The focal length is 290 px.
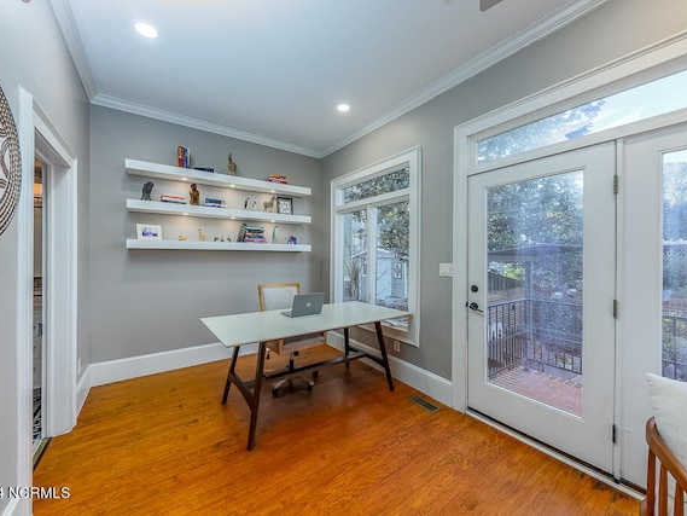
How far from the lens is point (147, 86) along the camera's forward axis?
2.74m

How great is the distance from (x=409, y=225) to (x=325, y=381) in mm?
1845

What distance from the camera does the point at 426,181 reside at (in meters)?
2.83

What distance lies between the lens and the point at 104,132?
294 centimetres

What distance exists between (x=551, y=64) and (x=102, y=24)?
10.1 feet

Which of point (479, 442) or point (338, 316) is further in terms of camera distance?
point (338, 316)

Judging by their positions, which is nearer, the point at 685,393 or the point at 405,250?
the point at 685,393

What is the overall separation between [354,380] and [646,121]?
2.95m

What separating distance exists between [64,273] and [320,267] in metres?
2.87

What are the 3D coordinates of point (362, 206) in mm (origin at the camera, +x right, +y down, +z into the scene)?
(246, -657, 3702)

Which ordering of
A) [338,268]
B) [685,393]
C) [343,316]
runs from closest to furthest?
[685,393], [343,316], [338,268]

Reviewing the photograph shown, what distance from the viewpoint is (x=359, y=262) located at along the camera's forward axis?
3.88 meters

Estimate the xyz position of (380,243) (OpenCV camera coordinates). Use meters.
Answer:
(0.45, -0.17, 3.52)

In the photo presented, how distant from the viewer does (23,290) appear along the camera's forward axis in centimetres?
142

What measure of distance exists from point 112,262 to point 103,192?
0.71m

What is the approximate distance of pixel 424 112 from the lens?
2841 millimetres

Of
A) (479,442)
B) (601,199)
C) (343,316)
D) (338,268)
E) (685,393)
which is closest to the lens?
(685,393)

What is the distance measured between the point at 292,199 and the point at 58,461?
3345 mm

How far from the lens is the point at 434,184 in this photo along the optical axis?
2754 mm

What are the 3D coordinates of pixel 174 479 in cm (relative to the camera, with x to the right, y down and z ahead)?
(-100, 131, 172)

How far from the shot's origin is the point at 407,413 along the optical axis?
2.44 m

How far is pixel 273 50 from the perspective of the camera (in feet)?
7.37

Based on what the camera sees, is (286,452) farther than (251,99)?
No
